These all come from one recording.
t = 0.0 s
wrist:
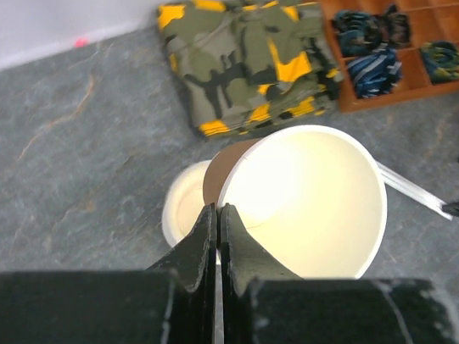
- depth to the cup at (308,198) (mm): 206
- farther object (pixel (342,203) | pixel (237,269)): pixel (342,203)
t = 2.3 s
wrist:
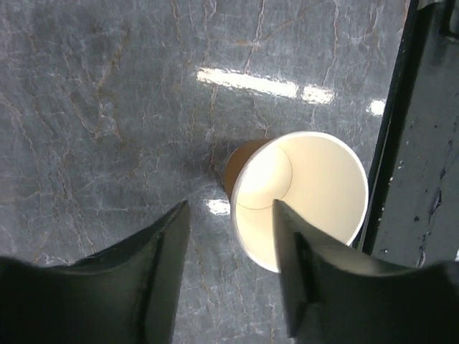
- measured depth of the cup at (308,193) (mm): 218
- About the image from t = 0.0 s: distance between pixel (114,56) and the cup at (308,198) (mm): 494
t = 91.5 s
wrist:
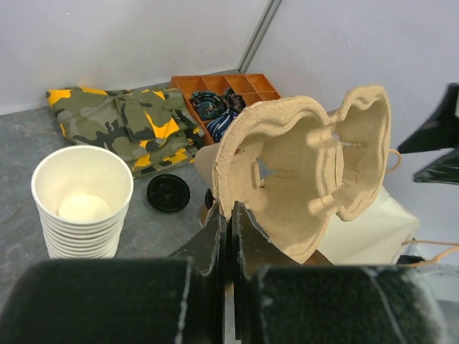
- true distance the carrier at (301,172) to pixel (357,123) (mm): 95
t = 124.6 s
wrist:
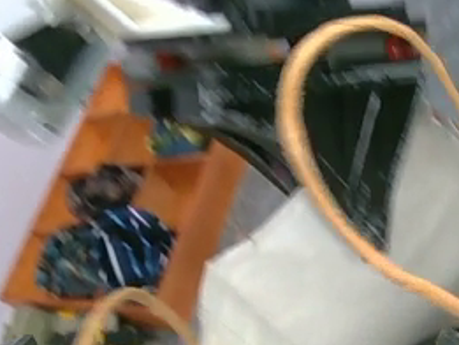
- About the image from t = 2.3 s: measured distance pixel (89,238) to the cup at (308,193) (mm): 183
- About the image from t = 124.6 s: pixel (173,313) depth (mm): 634
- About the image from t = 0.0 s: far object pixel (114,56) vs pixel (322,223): pixel (114,56)
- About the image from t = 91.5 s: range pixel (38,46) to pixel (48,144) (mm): 186
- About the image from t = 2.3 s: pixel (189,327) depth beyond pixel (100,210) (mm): 39
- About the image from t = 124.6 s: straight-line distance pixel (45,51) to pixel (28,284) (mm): 654
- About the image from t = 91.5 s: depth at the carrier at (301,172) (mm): 187
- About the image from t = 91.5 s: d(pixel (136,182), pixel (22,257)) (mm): 231
